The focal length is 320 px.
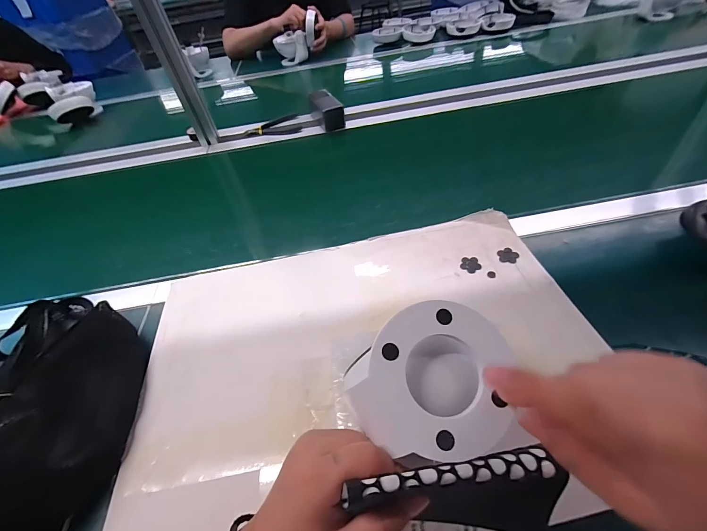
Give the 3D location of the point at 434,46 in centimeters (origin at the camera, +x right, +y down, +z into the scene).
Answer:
(30.6, -82.2, 118.6)

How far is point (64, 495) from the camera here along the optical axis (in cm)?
27.3

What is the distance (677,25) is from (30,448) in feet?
7.025

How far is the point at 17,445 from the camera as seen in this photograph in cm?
26.4

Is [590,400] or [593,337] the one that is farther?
[593,337]

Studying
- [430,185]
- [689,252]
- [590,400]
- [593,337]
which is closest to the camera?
[590,400]

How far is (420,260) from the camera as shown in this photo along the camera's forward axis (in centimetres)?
43.1

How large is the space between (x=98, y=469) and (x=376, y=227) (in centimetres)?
41.6

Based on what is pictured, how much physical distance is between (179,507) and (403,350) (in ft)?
0.822

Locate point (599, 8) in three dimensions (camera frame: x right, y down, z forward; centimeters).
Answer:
(102.8, -107.1, 131.9)

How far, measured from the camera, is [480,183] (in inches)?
22.32

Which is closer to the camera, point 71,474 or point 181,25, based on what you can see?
point 71,474

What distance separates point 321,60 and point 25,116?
1064mm

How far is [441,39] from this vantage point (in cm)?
121.6

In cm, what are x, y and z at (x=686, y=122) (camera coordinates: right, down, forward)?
(111.4, -47.9, 105.5)

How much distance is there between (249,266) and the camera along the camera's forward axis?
45.7cm

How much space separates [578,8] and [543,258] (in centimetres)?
128.9

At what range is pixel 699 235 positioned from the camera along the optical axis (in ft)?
1.375

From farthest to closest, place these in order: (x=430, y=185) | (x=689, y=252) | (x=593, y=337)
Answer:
1. (x=430, y=185)
2. (x=689, y=252)
3. (x=593, y=337)

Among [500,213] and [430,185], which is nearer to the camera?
[500,213]

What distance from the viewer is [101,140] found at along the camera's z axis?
998mm

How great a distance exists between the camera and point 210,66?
1193 mm

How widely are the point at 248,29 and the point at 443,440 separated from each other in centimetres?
149.9
